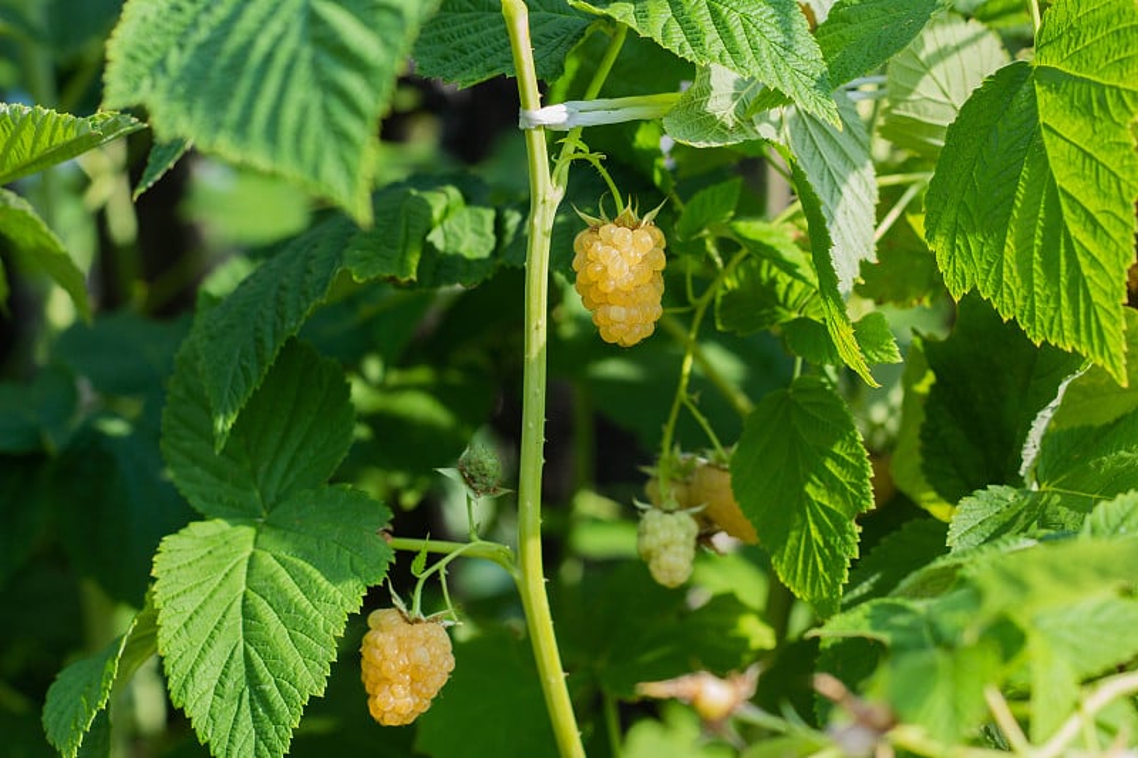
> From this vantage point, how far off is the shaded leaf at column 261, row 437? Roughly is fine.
38 centimetres
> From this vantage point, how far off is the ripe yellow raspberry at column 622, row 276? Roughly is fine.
32 centimetres
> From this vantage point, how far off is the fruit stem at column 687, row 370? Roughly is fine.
39 centimetres
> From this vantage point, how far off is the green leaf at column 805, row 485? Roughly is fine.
36 centimetres
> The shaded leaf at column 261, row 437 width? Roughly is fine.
4 centimetres
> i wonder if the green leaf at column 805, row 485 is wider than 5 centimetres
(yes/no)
no
